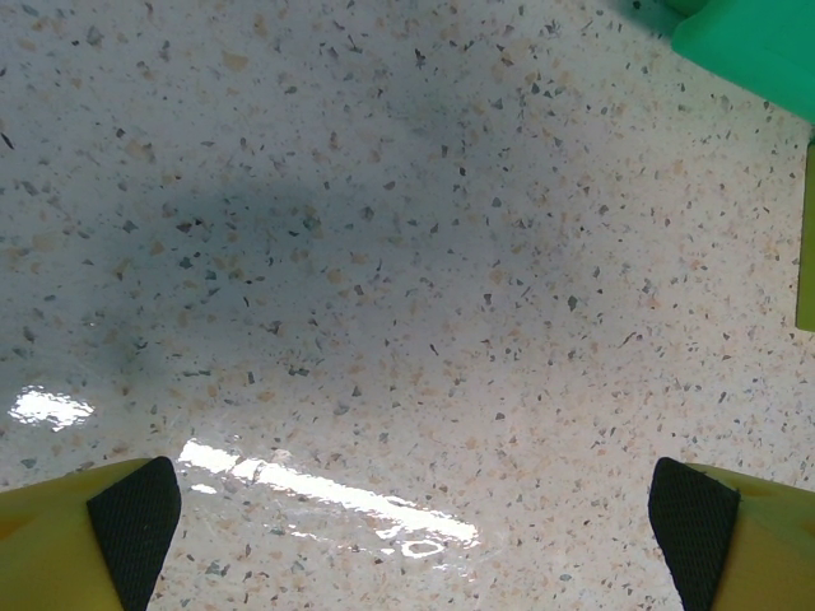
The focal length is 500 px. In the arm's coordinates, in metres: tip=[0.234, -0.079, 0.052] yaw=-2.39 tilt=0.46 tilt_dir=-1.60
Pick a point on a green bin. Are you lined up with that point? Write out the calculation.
Green bin: at (751, 43)
Where the gripper would land: (363, 410)
Gap right in the picture ≈ 0.083 m
Gap up in the picture ≈ 0.089 m
Picture right, in the arm's axes = (cos(yaw), sin(yaw)) = (cos(-2.39), sin(-2.39)) = (-0.731, -0.683)
Picture up, in the arm's axes = (-sin(yaw), cos(yaw)) = (0.683, -0.731)
Move = gap right × picture right + gap up × picture up = 0.083 × (-0.731, -0.683) + 0.089 × (0.683, -0.731) = (0.000, -0.122) m
Goal = tip + move = (0.234, -0.079) + (0.000, -0.122) = (0.234, -0.201) m
Distance to move = √(0.000² + (-0.122)²) = 0.122 m
Lined up (within 0.02 m)? 0.122 ≥ 0.02, so no
